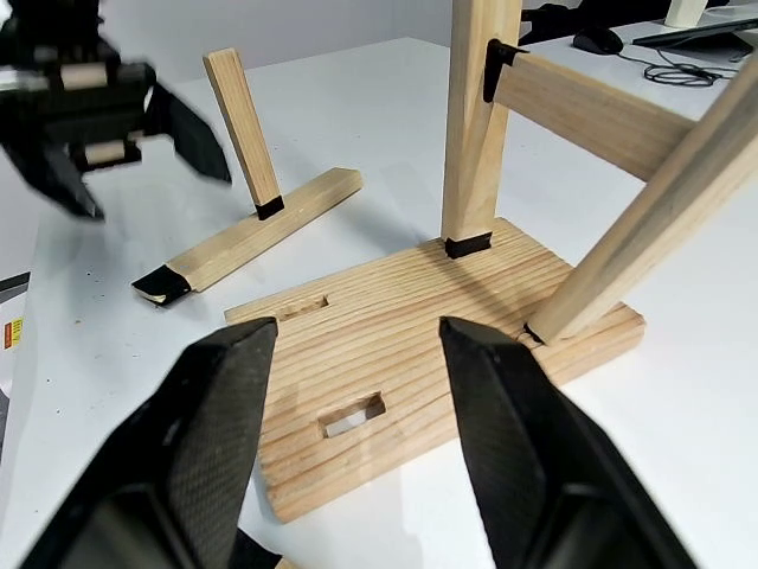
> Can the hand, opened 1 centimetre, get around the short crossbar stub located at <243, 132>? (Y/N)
N
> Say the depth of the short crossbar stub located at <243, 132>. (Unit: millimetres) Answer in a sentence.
The camera sees the short crossbar stub located at <243, 132> at a depth of 276 millimetres.
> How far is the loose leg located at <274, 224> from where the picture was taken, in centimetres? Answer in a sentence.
From the viewpoint of this photo, the loose leg located at <274, 224> is 32.7 centimetres away.
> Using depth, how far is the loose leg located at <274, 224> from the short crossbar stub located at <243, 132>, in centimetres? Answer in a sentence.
The Euclidean distance from the loose leg located at <274, 224> to the short crossbar stub located at <243, 132> measures 7.9 centimetres.
